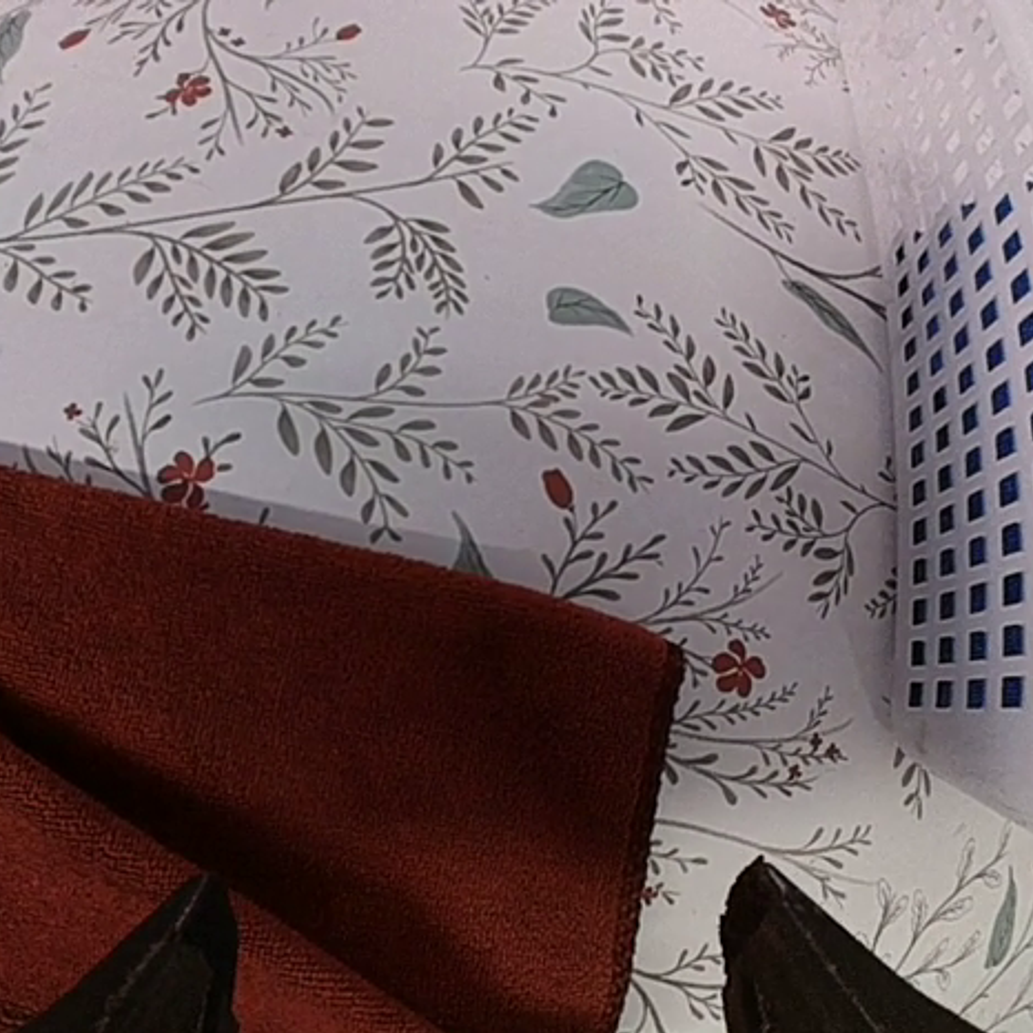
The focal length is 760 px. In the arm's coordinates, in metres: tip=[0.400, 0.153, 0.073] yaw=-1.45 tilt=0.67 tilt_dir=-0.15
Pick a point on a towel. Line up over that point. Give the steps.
Towel: at (52, 697)
Going straight down, the gripper lands at: (423, 834)
Gap right in the picture ≈ -0.077 m
Gap up in the picture ≈ 0.028 m
Picture right, in the arm's axes = (cos(yaw), sin(yaw)) = (cos(-1.45), sin(-1.45)) = (0.121, -0.993)
Picture up, in the arm's axes = (-sin(yaw), cos(yaw)) = (0.993, 0.121)
Move = gap right × picture right + gap up × picture up = -0.077 × (0.121, -0.993) + 0.028 × (0.993, 0.121) = (0.018, 0.080) m
Goal = tip + move = (0.400, 0.153) + (0.018, 0.080) = (0.418, 0.233) m
Length of the move = √(0.018² + 0.080²) = 0.082 m
Lined up already (within 0.02 m)? 0.082 ≥ 0.02, so no
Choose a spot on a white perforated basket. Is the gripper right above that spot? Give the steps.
White perforated basket: at (1016, 120)
Going straight down, the gripper lands at: (423, 834)
Gap right in the picture ≈ 0.119 m
Gap up in the picture ≈ 0.142 m
Picture right, in the arm's axes = (cos(yaw), sin(yaw)) = (cos(-1.45), sin(-1.45)) = (0.121, -0.993)
Picture up, in the arm's axes = (-sin(yaw), cos(yaw)) = (0.993, 0.121)
Move = gap right × picture right + gap up × picture up = 0.119 × (0.121, -0.993) + 0.142 × (0.993, 0.121) = (0.155, -0.101) m
Goal = tip + move = (0.400, 0.153) + (0.155, -0.101) = (0.555, 0.052) m
Length of the move = √(0.155² + (-0.101)²) = 0.185 m
Lined up (within 0.02 m)? 0.185 ≥ 0.02, so no
